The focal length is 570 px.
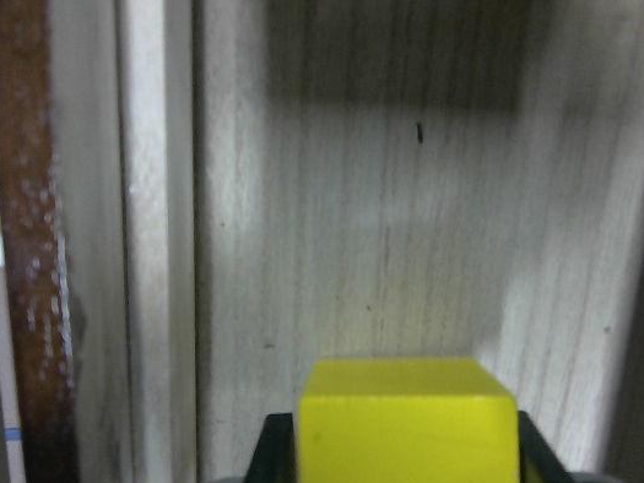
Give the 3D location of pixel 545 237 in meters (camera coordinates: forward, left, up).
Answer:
(0.171, -0.069, 0.001)

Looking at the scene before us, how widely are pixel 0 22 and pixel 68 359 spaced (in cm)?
5.3

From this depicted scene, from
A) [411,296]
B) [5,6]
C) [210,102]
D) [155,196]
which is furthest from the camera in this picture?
[411,296]

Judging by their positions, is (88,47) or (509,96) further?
(509,96)

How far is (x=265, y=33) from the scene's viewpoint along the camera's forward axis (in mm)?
149

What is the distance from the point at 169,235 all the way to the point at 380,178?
0.207 feet

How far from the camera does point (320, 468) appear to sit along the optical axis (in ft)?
0.450

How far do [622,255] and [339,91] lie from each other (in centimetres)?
10.3

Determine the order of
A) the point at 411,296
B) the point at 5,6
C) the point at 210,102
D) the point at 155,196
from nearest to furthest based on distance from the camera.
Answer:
the point at 5,6, the point at 155,196, the point at 210,102, the point at 411,296

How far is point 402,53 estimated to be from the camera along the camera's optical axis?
0.154m

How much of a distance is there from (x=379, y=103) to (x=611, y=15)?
0.231ft

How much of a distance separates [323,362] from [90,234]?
0.089 m

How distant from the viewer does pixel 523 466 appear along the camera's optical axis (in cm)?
13.2

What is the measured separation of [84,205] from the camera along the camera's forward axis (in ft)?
0.326

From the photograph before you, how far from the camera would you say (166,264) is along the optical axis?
0.421 ft

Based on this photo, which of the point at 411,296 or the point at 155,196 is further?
the point at 411,296

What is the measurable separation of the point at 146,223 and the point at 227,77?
4.9cm

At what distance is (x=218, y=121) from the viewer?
0.504 feet

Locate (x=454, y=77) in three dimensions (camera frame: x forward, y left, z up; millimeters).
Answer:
(157, -37, 46)

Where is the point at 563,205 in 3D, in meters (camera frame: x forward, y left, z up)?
(0.169, -0.073, 0.011)

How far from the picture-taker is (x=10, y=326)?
0.094 m

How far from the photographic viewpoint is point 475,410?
13.6 cm
